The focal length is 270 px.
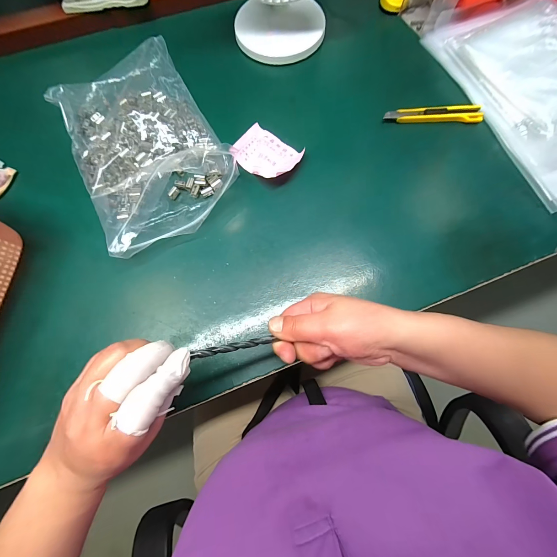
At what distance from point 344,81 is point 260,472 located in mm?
488

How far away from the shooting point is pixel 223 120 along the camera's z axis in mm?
375

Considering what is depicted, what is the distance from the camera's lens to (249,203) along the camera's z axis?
1.113 feet

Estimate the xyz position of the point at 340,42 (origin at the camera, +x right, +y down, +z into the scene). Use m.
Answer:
(0.094, -0.360, 0.406)

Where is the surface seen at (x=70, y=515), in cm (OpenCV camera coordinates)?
(-14.2, 16.2, 18.2)

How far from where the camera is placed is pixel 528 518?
0.16 metres

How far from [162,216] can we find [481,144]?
1.402ft

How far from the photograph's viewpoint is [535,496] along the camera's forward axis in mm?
169

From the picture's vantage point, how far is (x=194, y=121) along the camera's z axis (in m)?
0.36

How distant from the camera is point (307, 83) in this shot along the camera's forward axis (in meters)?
0.39

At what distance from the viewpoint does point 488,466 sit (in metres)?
0.20

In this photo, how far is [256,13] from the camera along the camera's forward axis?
0.41 m

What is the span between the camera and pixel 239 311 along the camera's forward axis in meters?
0.30

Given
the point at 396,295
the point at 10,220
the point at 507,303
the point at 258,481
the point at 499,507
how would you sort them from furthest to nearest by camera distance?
the point at 507,303, the point at 10,220, the point at 396,295, the point at 258,481, the point at 499,507

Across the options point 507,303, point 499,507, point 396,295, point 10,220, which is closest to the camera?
point 499,507

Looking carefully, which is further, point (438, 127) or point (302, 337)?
point (438, 127)

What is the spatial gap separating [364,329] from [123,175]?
341 mm

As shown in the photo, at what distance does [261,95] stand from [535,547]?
512 millimetres

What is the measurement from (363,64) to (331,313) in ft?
1.29

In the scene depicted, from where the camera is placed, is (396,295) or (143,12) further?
(143,12)

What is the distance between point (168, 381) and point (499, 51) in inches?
21.74

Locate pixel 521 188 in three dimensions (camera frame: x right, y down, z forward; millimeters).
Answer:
(305, -113, 334)

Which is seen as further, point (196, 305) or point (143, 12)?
point (143, 12)
